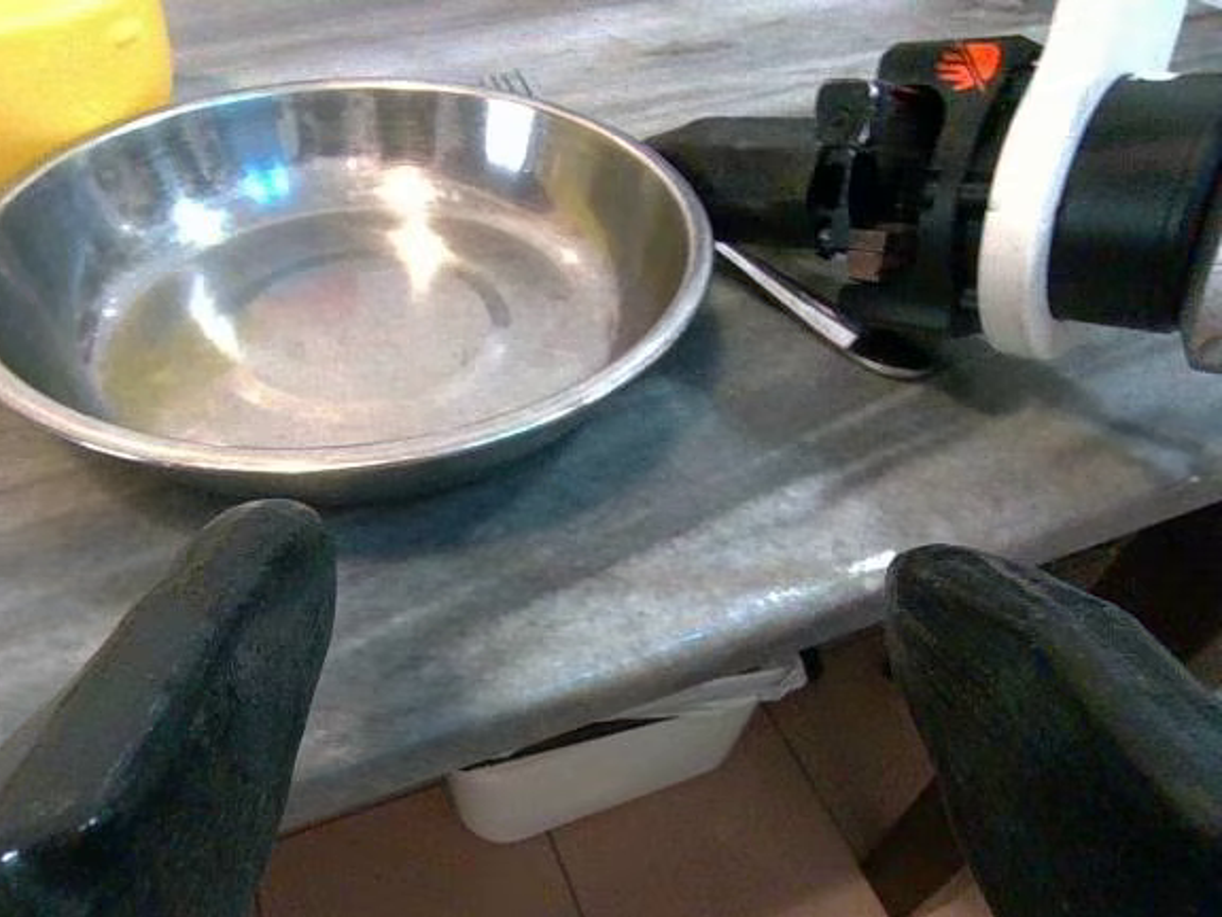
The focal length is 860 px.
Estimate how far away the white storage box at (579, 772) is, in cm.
78.3
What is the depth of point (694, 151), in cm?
21.0
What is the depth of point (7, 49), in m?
0.20
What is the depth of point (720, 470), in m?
0.18
